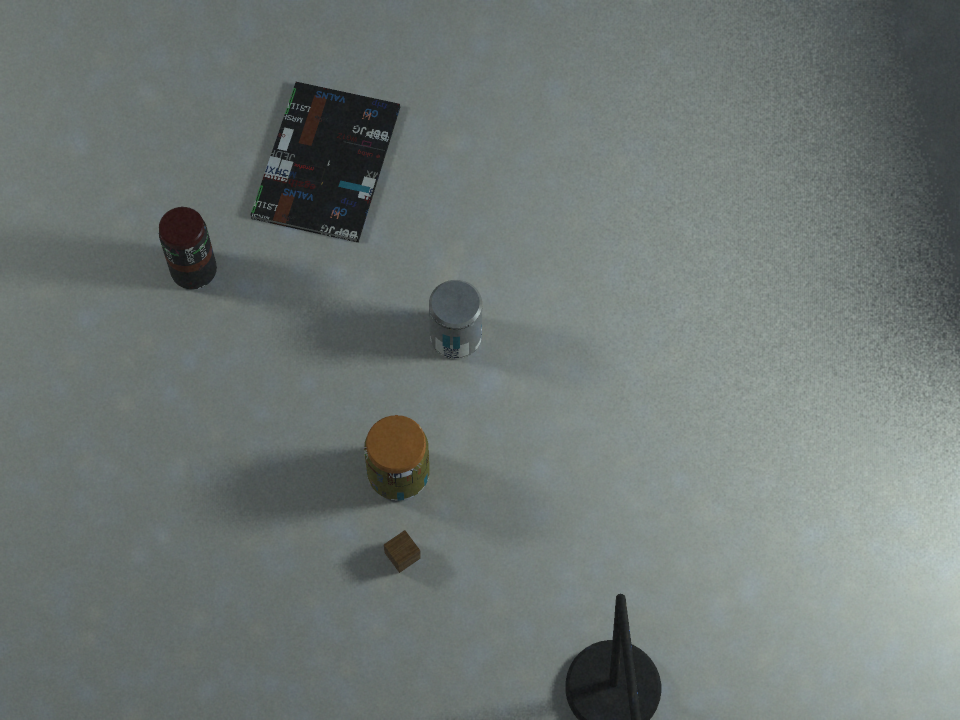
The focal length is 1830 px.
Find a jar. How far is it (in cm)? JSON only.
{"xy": [187, 248], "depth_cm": 254.2}
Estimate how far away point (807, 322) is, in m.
2.640
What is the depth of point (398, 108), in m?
2.773
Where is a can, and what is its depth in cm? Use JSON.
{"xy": [455, 319], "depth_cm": 251.4}
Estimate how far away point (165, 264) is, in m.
2.670
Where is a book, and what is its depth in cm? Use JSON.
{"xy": [326, 162], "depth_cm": 273.1}
